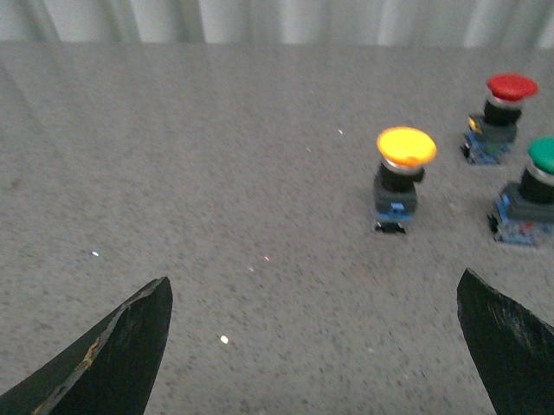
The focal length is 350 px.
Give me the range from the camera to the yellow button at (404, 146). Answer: ~236 mm.
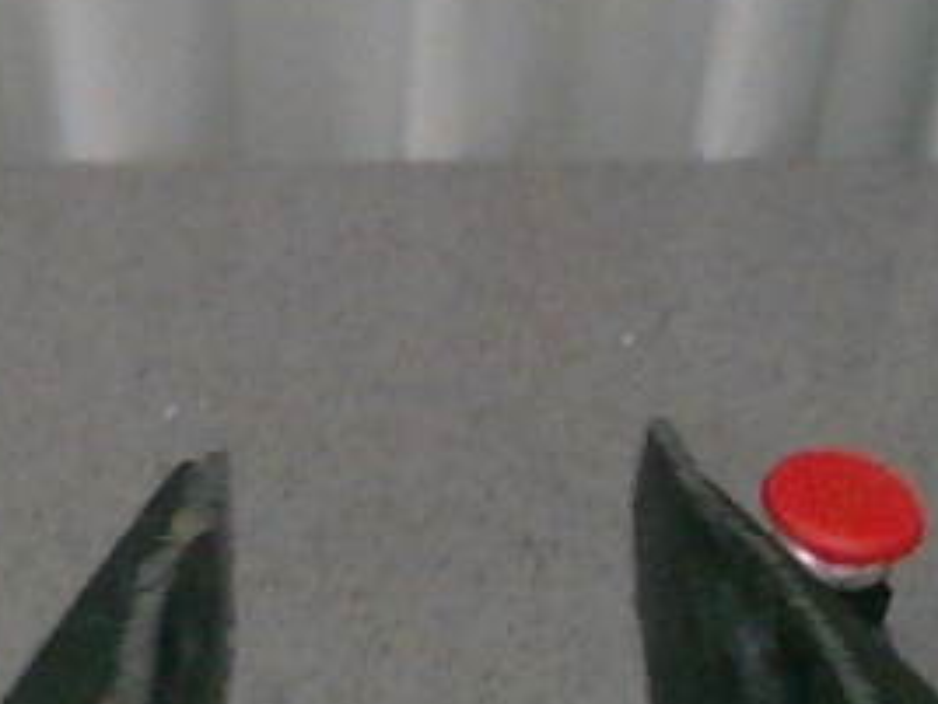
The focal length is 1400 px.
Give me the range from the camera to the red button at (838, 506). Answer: ~339 mm.
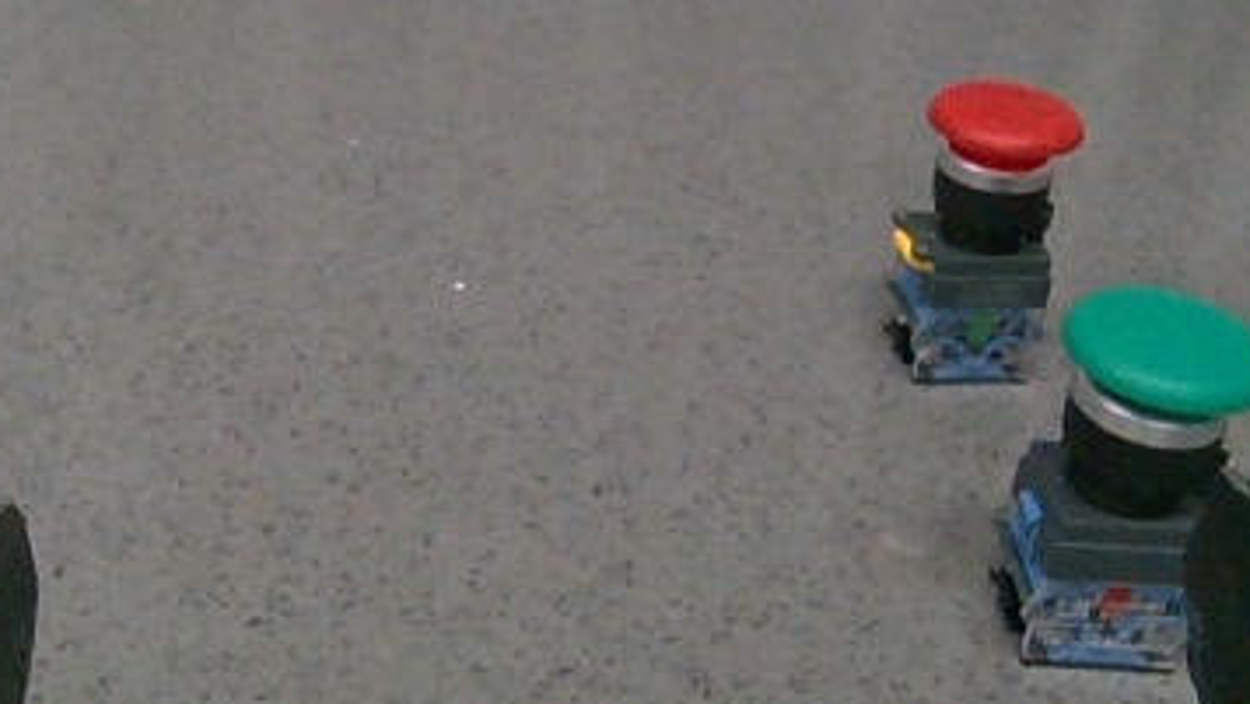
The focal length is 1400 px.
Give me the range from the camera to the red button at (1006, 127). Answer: ~346 mm.
